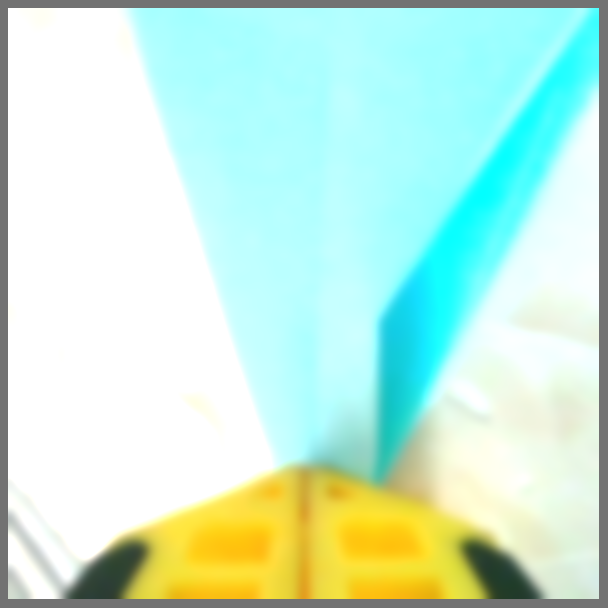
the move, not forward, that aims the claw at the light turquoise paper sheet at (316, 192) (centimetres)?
Correction is 0.2 cm to the right and 5.3 cm up.
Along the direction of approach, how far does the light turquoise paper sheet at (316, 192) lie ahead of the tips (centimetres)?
Around 1.9 cm forward.
